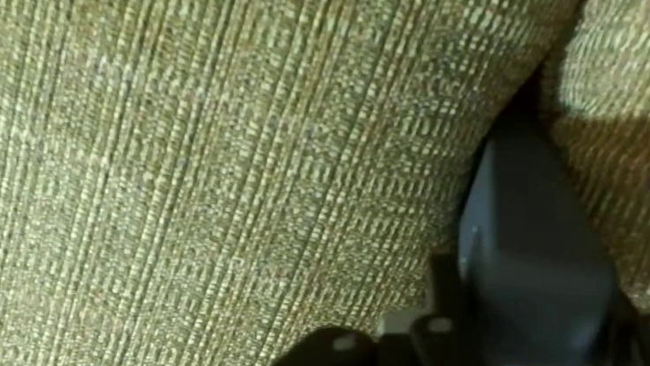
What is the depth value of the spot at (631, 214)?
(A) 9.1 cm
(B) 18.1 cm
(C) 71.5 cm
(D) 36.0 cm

B

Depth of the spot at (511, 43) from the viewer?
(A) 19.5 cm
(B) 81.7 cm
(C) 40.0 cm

A

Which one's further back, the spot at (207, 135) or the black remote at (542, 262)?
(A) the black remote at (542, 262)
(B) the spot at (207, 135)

B

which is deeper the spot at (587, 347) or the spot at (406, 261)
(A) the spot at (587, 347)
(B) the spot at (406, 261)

B

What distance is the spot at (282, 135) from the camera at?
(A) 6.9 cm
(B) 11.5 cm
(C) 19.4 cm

C

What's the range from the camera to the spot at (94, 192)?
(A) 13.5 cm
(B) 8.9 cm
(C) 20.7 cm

C

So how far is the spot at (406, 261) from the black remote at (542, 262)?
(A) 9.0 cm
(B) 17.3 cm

A

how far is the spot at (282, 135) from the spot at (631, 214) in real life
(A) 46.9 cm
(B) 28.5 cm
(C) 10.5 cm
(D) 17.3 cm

C

